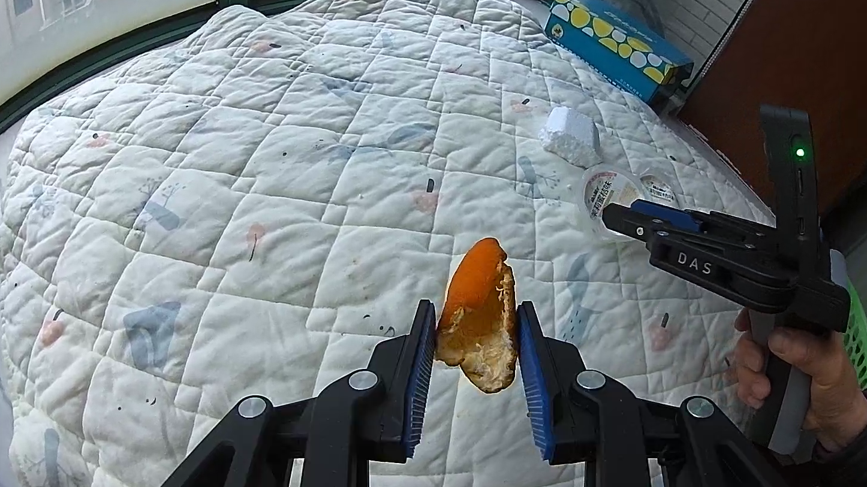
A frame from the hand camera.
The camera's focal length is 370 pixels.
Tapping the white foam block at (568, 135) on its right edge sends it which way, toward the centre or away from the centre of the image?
toward the centre
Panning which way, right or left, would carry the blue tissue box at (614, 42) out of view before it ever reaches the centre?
left
